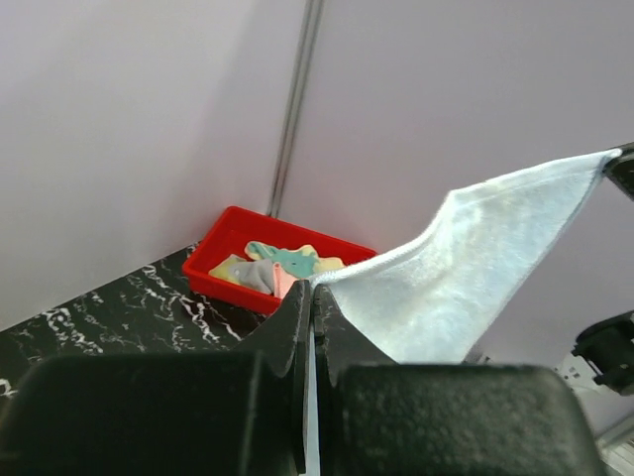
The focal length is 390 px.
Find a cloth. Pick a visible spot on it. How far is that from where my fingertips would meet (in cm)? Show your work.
Where the fingertips would meet: pixel (313, 292), depth ≈ 14.9 cm
Cloth: pixel (302, 262), depth ≈ 102.0 cm
Ahead = object depth - fingertip depth = 102.0 - 14.9 = 87.1 cm
Right of the fingertips ≈ -4.0 cm
Down from the fingertips ≈ 3.5 cm
Straight-line distance = √(ahead² + right² + down²) = √(87.1² + (-4.0)² + 3.5²) = 87.3 cm
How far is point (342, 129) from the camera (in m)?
0.995
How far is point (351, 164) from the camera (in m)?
1.019
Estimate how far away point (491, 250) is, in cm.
27.8
